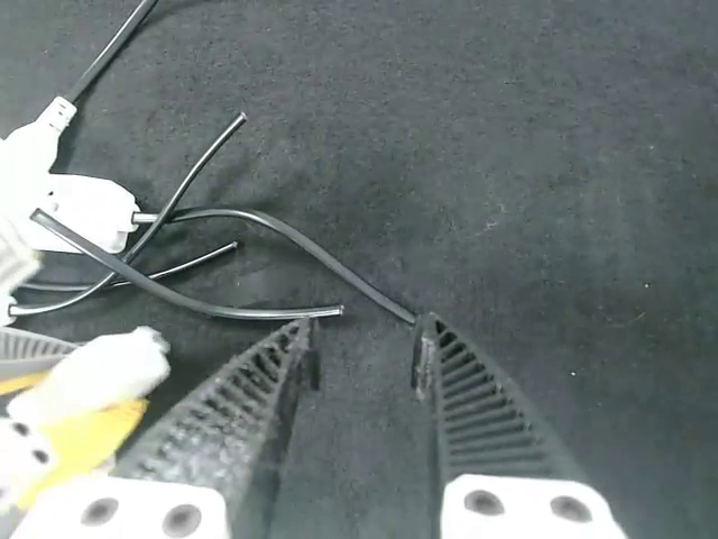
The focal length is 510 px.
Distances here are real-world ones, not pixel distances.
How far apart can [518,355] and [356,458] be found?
0.07 m

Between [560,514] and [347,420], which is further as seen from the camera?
[347,420]

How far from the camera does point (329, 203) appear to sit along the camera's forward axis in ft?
0.69

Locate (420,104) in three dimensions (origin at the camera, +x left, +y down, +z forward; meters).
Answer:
(-0.028, -0.066, 0.214)

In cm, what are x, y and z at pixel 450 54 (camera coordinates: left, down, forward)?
(-4.1, -8.8, 21.7)

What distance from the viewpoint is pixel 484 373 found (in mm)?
110

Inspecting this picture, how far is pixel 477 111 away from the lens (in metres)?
0.21

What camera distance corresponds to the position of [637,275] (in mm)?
189

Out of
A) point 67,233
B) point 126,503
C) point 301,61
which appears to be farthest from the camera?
point 301,61

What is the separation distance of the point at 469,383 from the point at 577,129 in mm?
139

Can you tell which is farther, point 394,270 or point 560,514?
point 394,270

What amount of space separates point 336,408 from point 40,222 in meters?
0.14

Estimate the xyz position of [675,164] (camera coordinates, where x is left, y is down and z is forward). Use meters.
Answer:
(-0.123, -0.037, 0.195)

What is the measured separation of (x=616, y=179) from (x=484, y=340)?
81 millimetres

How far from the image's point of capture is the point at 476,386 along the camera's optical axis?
10.6 centimetres

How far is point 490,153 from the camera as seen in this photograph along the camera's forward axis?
0.675ft

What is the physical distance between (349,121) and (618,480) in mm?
169

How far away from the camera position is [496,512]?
0.08 m

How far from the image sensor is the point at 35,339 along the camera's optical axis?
0.608ft

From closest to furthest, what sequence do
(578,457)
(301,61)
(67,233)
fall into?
1. (578,457)
2. (67,233)
3. (301,61)

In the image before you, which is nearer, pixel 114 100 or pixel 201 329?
pixel 201 329

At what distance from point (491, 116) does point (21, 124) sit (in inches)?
8.44

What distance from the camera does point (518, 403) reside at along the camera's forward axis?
10.0 cm
